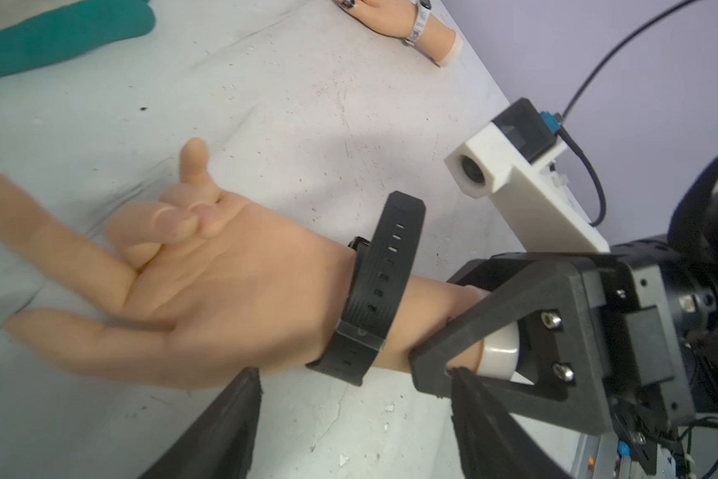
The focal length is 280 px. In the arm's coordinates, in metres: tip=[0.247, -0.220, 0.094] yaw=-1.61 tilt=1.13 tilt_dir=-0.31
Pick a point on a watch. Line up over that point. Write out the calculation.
Watch: at (383, 262)
Spot straight below the gripper: (285, 399)
Gap right in the picture ≈ 0.011 m
Gap up in the picture ≈ 0.043 m
Picture right, in the arm's axes = (cos(yaw), sin(yaw)) = (cos(-1.61), sin(-1.61)) = (-0.039, -0.999)
Picture up, in the arm's axes = (-sin(yaw), cos(yaw)) = (0.999, -0.039)
Move = gap right × picture right + gap up × picture up = 0.011 × (-0.039, -0.999) + 0.043 × (0.999, -0.039) = (0.043, -0.013) m
Target = tip + move = (0.247, -0.220) + (0.043, -0.013) = (0.290, -0.233) m
Length of the move = √(0.043² + (-0.013)²) = 0.045 m
Lined up before moving (within 0.02 m)? 0.045 ≥ 0.02, so no
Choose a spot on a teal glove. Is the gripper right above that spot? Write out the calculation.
Teal glove: at (34, 19)
Spot straight below the gripper: (285, 399)
Gap right in the picture ≈ -0.168 m
Gap up in the picture ≈ 0.155 m
Picture right, in the arm's axes = (cos(yaw), sin(yaw)) = (cos(-1.61), sin(-1.61)) = (-0.039, -0.999)
Picture up, in the arm's axes = (-sin(yaw), cos(yaw)) = (0.999, -0.039)
Move = gap right × picture right + gap up × picture up = -0.168 × (-0.039, -0.999) + 0.155 × (0.999, -0.039) = (0.161, 0.162) m
Target = tip + move = (0.247, -0.220) + (0.161, 0.162) = (0.408, -0.058) m
Length of the move = √(0.161² + 0.162²) = 0.228 m
Lined up (within 0.02 m)? 0.228 ≥ 0.02, so no
